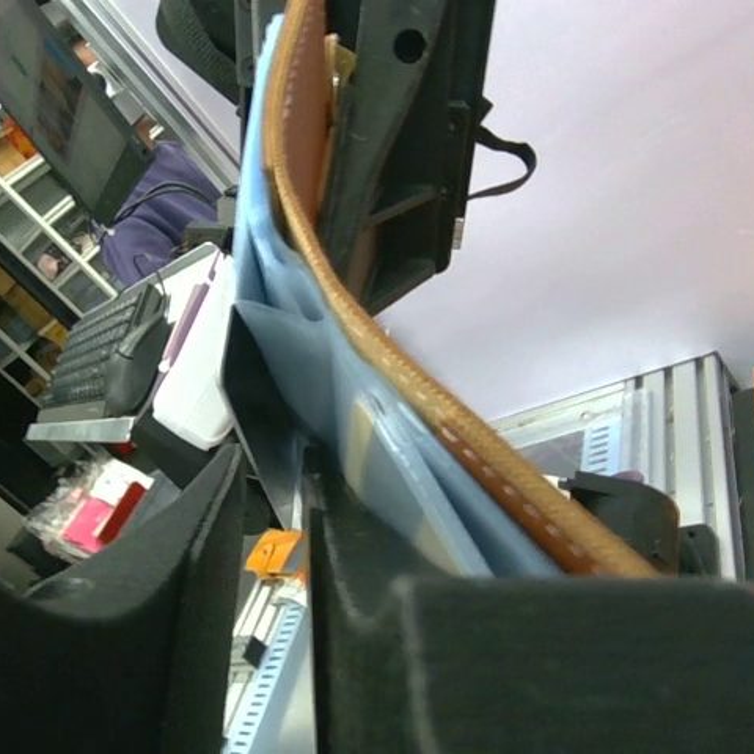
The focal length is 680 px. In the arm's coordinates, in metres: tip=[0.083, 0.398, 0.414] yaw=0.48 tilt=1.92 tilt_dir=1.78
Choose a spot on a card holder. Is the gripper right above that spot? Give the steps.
Card holder: at (561, 527)
Going straight down, the gripper lands: below the image
Offset right in the image ≈ 0.048 m
Offset up in the image ≈ -0.066 m (as if seen from straight overhead; perspective puts the point's pixel above the landing spot)
Image right, in the arm's axes = (cos(yaw), sin(yaw)) = (cos(0.48), sin(0.48)) = (0.887, 0.462)
Image up, in the arm's axes = (-sin(yaw), cos(yaw)) = (-0.462, 0.887)
Move = offset right × image right + offset up × image up = 0.048 × (0.887, 0.462) + (-0.066) × (-0.462, 0.887) = (0.073, -0.036) m
New position = tip + move = (0.083, 0.398) + (0.073, -0.036) = (0.156, 0.362) m
Distance to move = √(0.073² + (-0.036)²) = 0.081 m
Lined up (within 0.02 m)? 0.081 ≥ 0.02, so no
